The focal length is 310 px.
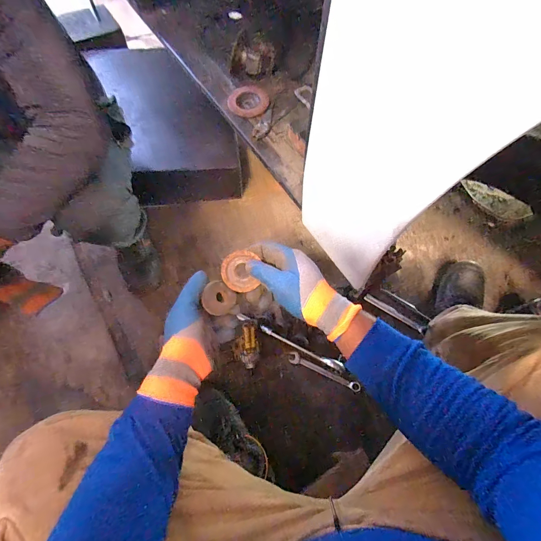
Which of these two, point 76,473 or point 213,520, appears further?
point 213,520

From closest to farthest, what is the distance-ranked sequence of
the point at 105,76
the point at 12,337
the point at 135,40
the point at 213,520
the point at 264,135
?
the point at 213,520
the point at 264,135
the point at 12,337
the point at 105,76
the point at 135,40

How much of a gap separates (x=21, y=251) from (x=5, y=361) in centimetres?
28.5

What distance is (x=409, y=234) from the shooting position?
3.195 ft

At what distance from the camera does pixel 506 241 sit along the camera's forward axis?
0.964 m

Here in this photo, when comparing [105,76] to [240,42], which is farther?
[105,76]

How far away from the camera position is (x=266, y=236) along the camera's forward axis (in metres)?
0.988

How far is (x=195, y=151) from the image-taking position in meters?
0.912

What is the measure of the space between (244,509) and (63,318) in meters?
0.681

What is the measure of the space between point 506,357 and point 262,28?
0.774 m

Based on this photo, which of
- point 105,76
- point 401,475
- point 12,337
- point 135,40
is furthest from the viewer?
point 135,40

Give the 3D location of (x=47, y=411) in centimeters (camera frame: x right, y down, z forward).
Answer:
(-51.4, 32.5, 71.0)

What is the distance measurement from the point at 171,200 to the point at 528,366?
0.865 m

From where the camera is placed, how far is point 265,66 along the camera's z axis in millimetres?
700

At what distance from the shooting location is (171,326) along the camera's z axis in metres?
0.393

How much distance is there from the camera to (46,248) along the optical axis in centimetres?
84.3

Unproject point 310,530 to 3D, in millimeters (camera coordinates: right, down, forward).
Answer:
(47, 311, 369)

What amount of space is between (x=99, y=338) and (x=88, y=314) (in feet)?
0.243

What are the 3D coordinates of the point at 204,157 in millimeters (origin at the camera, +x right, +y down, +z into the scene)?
(-198, -338, 919)

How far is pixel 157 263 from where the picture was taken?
0.876m

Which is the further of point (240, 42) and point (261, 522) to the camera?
point (240, 42)

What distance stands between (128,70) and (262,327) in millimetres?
921

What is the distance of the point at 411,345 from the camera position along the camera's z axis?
0.365 m
